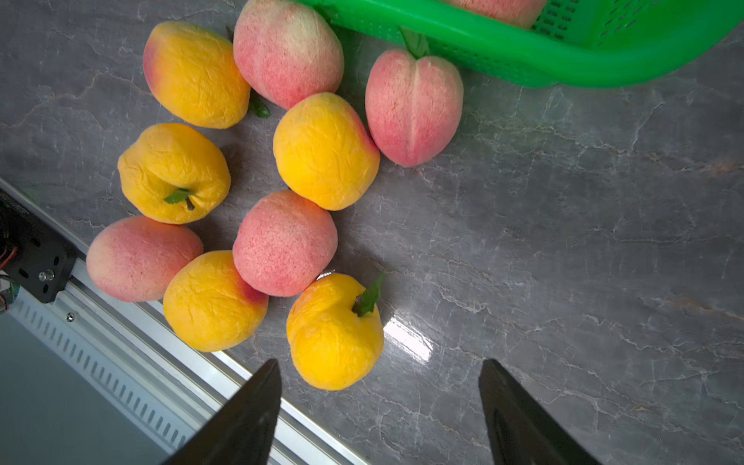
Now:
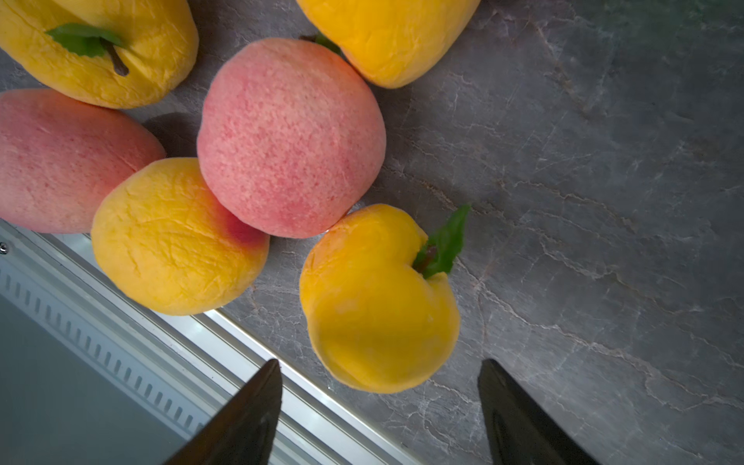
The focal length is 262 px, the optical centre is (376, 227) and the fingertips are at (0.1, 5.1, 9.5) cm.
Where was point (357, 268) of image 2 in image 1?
[317, 310]
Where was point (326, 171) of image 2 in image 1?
[300, 260]
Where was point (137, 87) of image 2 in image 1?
[195, 212]
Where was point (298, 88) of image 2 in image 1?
[286, 222]
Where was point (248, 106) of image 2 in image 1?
[262, 233]
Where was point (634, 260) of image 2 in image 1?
[495, 299]
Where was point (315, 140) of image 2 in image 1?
[294, 246]
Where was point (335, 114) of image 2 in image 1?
[304, 232]
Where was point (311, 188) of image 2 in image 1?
[292, 269]
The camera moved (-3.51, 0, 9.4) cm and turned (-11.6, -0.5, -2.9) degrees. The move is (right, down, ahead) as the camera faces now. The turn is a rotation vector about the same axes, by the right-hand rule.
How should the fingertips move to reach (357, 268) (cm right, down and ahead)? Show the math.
Match in image 1: (317, 310)
Lens distortion: small
Corrected for the turn = (317, 310) rotated by (11.6, 0.5, 2.9) degrees = (319, 252)
Parallax in x = 319 - 357 = -38 px
Pixels from centre = 319 - 376 = -57 px
Depth = (focal length × move right - pixels from centre × move ahead) / parallax = (262 × (-3.51) - (-57) × 9.4) / (-38) = (-919.62 - (-535.8)) / (-38) = -383.82 / (-38) = 10.1 cm
Right of the camera = (x - centre x) × depth / focal length = (357 - 376) × 10.1 / 262 = -0.7 cm
Down from the camera = (y - centre y) × depth / focal length = (268 - 227) × 10.1 / 262 = 1.6 cm
Offset = (right, down, depth) - fingertips = (-0.7, 1.6, 10.1) - (0.1, 5.1, 9.5) = (-0.8, -3.5, 0.6) cm
Between the fingers? no
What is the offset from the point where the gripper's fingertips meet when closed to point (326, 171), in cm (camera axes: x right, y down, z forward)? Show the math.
Match in image 1: (300, 260)
Lens distortion: small, but non-square pixels can throw off triangulation
Depth by eye ≈ 10.4 cm
Right of the camera = (x - centre x) × depth / focal length = (326 - 376) × 10.4 / 262 = -2.0 cm
Down from the camera = (y - centre y) × depth / focal length = (171 - 227) × 10.4 / 262 = -2.2 cm
Offset = (right, down, depth) - fingertips = (-2.0, -2.2, 10.4) - (0.1, 5.1, 9.5) = (-2.1, -7.3, 0.9) cm
Between the fingers? no
